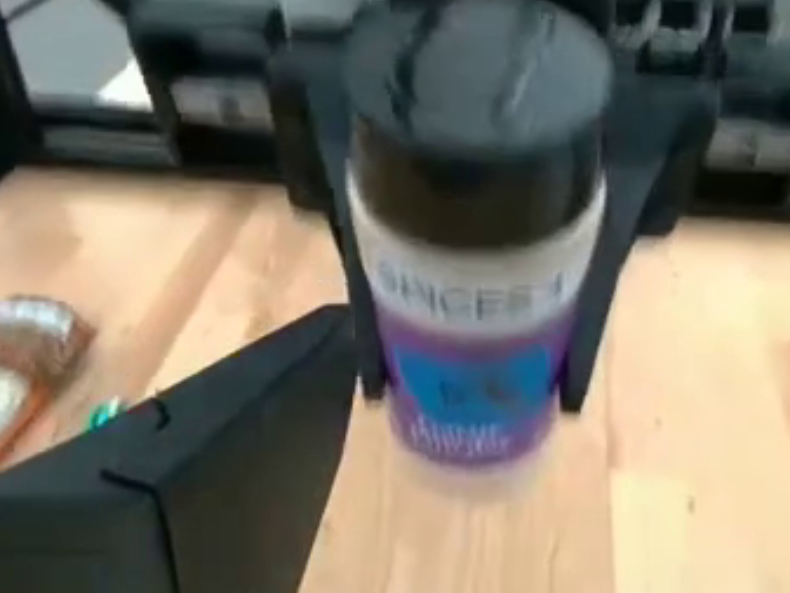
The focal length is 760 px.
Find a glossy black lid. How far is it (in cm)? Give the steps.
Position in the image: (480, 69)
Opposite edges: (353, 120), (600, 120)
Apparent span = 600 - 353 = 247 px
Real span ≈ 3.8 cm
Distance from the camera = focal length · real span / apparent span = 760 · 3.8 / 247 = 11.7 cm
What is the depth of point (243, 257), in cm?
47.9
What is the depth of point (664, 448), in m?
0.374
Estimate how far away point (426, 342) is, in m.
0.138
